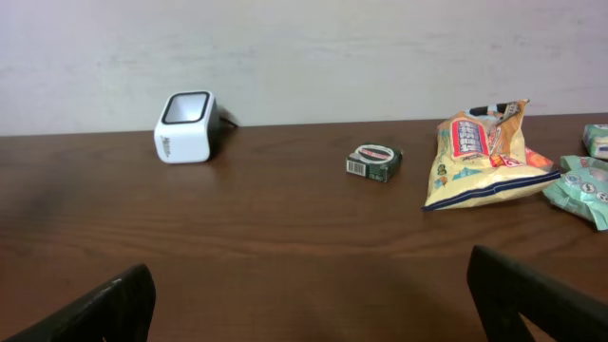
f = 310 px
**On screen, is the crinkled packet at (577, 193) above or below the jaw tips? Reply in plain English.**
The crinkled packet at (577, 193) appears above the jaw tips in the photo.

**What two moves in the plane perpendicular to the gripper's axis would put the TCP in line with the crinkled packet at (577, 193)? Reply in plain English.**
In the end effector's frame, pointing the fingers straight at the crinkled packet at (577, 193) calls for a shift of 11.7 inches right and 3.5 inches down.

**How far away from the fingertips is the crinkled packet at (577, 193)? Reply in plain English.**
From the fingertips, the distance to the crinkled packet at (577, 193) comes to 15.0 inches.

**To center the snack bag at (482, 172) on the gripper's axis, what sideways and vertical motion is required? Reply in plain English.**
To center the snack bag at (482, 172) on the tool axis, the gripper moves 8.1 inches right and 3.0 inches down.

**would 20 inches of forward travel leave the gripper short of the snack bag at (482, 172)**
no

